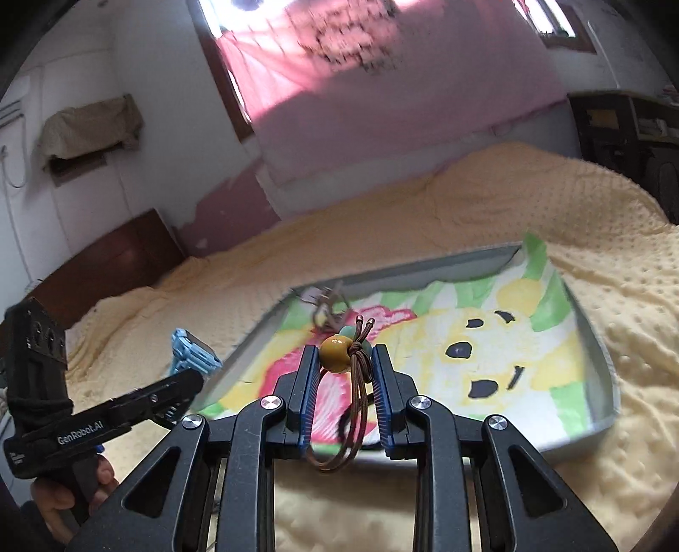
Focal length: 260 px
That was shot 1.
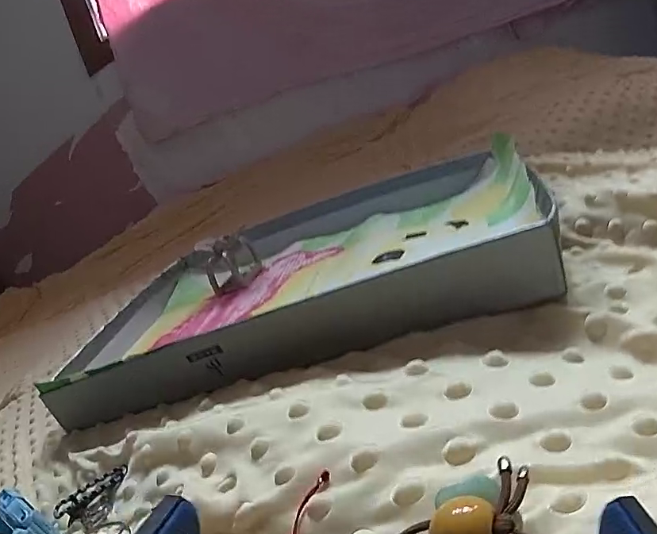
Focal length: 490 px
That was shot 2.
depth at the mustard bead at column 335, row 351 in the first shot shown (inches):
5
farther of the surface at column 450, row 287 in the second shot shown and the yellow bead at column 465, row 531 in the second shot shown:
surface at column 450, row 287 in the second shot shown
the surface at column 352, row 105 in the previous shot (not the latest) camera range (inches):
33
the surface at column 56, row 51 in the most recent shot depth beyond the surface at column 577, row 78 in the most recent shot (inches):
24
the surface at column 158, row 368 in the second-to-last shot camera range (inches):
16
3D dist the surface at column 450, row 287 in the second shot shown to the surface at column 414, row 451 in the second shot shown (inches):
3
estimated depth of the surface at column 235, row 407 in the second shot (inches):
8
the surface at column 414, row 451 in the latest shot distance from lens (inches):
6
